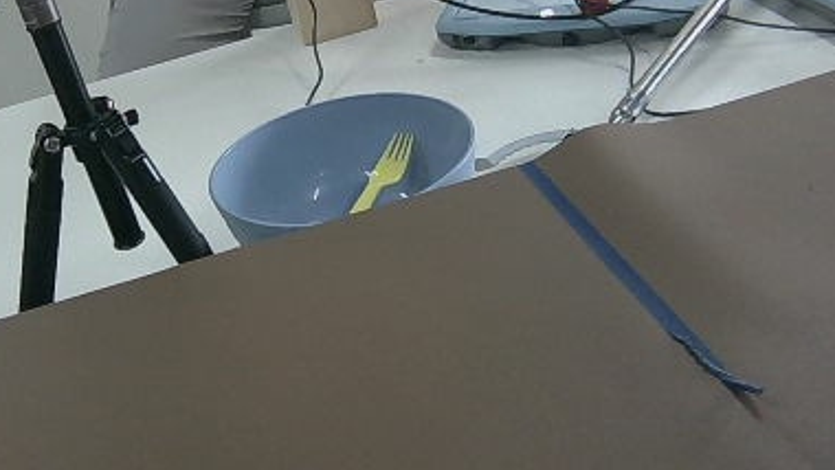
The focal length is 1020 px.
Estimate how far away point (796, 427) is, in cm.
41.6
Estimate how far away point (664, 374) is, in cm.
46.0
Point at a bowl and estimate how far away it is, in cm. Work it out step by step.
Position in the image: (291, 176)
Endpoints: (213, 195), (470, 119)
Span in pixels = √((470 - 213)² + (195 - 119)²) = 268 px
Real span ≈ 19.3 cm
Distance from the camera = focal length × real span / span in pixels = 1020 × 19.3 / 268 = 73.5 cm
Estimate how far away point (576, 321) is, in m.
0.505
